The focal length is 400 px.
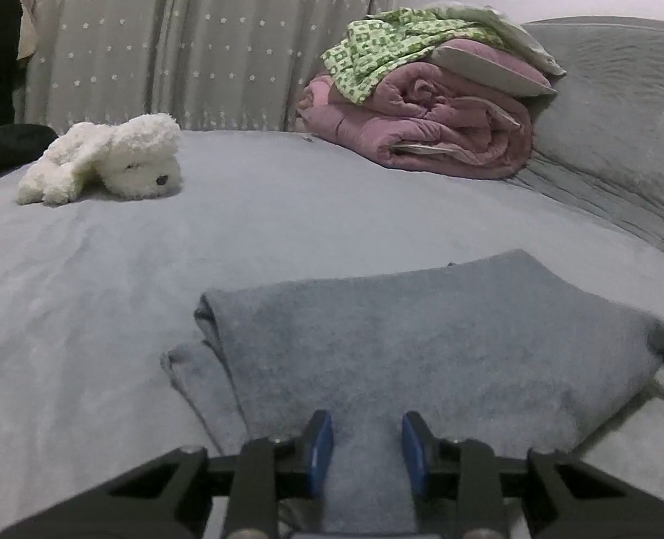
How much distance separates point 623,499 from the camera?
2.15 inches

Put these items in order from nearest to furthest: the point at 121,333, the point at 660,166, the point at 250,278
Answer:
1. the point at 121,333
2. the point at 250,278
3. the point at 660,166

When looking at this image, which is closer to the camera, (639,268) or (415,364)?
(415,364)

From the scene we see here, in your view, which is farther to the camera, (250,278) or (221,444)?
(250,278)

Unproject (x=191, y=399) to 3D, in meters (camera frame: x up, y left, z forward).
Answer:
(-0.058, 0.066, 0.172)

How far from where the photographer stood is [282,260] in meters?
0.34

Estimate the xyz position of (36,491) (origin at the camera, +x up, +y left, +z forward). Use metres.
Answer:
(-0.080, 0.120, 0.108)

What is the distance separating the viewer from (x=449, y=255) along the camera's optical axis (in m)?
0.41

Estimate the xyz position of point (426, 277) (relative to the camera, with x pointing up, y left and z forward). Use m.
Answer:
(-0.005, -0.065, 0.276)

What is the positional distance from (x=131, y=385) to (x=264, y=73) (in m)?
2.28

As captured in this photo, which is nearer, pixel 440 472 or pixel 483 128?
pixel 440 472

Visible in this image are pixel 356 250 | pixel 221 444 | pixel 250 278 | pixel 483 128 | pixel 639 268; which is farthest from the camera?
pixel 483 128

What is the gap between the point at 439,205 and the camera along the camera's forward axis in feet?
2.09

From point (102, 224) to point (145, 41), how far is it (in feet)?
6.49

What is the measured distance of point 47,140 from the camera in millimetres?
796

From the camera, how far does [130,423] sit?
0.504ft

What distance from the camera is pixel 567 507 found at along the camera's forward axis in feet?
0.19

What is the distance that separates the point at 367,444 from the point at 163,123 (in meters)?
0.51

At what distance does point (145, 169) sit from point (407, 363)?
450 millimetres

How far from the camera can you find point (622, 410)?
0.638ft

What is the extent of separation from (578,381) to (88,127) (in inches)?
27.44

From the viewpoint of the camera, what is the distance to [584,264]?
1.565 feet

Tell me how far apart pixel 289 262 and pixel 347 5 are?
7.716 feet
